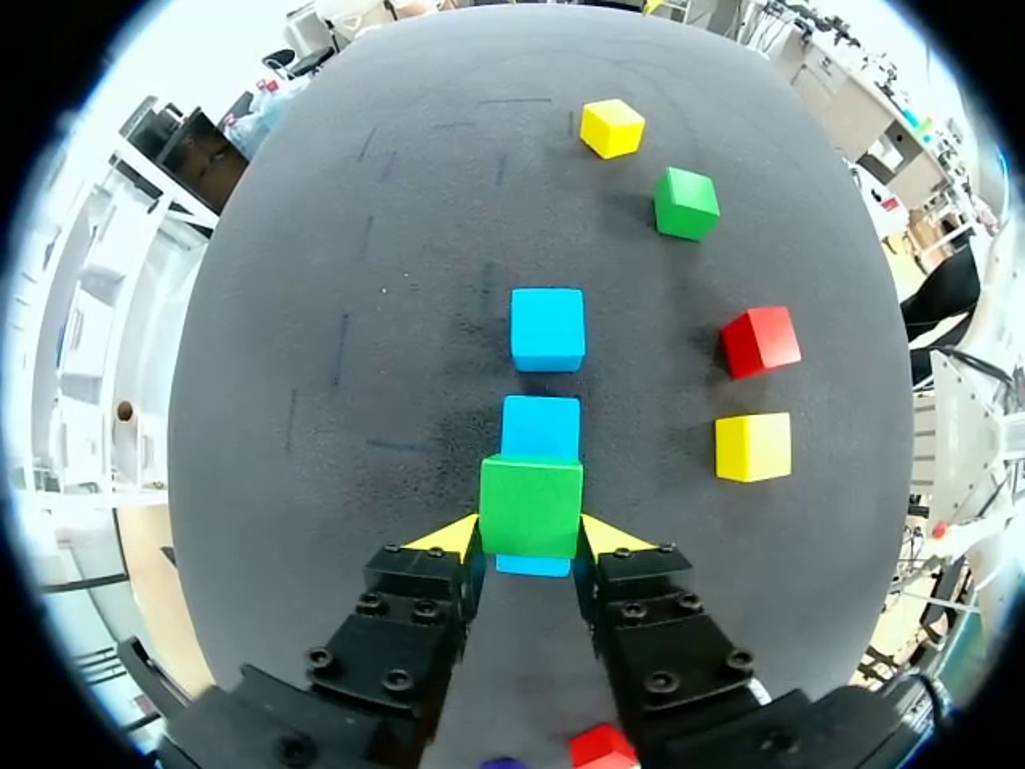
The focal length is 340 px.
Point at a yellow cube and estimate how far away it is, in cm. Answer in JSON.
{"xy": [753, 444], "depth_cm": 12.7}
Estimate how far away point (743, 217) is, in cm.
17.6
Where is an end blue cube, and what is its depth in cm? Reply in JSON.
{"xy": [550, 337], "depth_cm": 13.7}
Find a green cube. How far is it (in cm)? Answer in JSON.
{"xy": [532, 497], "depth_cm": 9.6}
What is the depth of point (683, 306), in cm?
16.8
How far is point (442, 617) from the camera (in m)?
0.062
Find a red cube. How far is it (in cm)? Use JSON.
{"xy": [759, 340], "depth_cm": 13.4}
